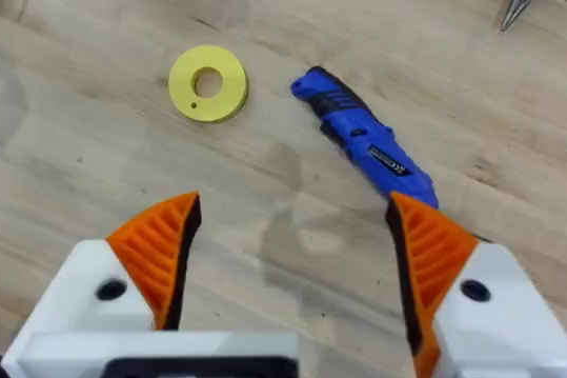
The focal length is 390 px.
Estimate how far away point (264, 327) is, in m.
0.435
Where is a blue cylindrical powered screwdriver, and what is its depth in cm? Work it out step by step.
Pixel: (363, 138)
Edges: (349, 159), (385, 125)
Apparent span = √((385 − 349)² + (159 − 125)²) = 50 px
Actual span ≈ 5.3 cm
Depth = focal length × actual span ÷ apparent span = 390 × 5.3 ÷ 50 = 41.3 cm
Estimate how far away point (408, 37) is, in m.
0.452
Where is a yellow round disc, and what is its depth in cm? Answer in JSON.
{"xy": [207, 82], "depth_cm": 45.3}
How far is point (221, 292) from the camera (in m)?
0.439
